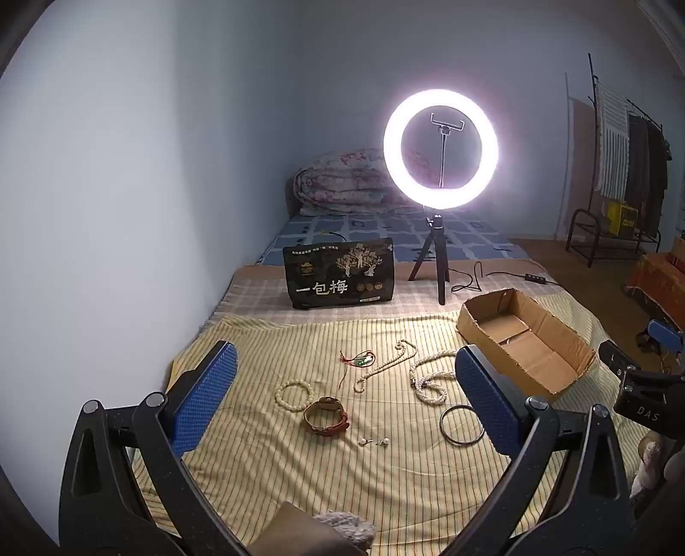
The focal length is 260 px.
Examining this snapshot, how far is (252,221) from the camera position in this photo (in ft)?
2.78

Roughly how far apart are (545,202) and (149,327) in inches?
100.66

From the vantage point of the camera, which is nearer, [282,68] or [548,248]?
[282,68]

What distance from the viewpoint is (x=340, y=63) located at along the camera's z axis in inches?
51.07

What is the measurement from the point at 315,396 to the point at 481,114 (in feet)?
2.04

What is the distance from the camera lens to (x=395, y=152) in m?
0.47

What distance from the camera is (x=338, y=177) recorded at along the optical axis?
49.00 inches

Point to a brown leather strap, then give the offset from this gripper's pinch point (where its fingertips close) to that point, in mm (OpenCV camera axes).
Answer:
(326, 421), offset (-24, 182, 201)

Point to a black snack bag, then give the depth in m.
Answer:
[338, 274], 0.571 m

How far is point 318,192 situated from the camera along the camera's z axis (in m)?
1.27

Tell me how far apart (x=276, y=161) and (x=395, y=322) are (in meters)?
0.90

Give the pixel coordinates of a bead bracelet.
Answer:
[293, 396]

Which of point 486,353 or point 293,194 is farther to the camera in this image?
point 293,194

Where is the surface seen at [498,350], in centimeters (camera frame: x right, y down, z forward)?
(24.7, 12.7, 35.3)

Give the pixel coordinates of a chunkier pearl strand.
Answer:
(428, 381)

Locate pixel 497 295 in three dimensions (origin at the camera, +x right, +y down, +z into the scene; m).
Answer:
(0.329, 0.055, 0.494)

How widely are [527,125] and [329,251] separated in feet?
6.60

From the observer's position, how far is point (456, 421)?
310 mm

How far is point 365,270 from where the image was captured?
57.4 cm

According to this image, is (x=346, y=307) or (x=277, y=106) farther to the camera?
(x=277, y=106)

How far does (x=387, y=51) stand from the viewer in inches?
49.45

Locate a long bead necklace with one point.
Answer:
[385,364]

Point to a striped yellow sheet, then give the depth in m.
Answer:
(278,471), 0.257 m
